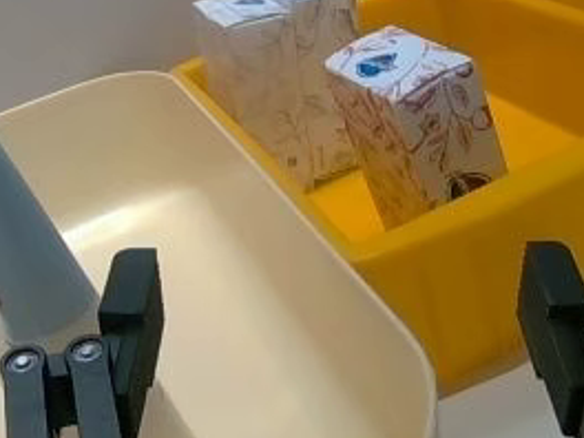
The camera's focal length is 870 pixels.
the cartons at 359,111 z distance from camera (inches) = 13.0
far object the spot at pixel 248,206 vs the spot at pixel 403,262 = spot at pixel 248,206
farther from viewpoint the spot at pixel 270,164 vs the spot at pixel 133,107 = spot at pixel 133,107
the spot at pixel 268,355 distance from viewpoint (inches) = 14.4
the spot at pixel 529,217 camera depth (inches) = 11.5
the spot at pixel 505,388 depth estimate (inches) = 12.5
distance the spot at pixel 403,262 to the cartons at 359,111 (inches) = 2.9
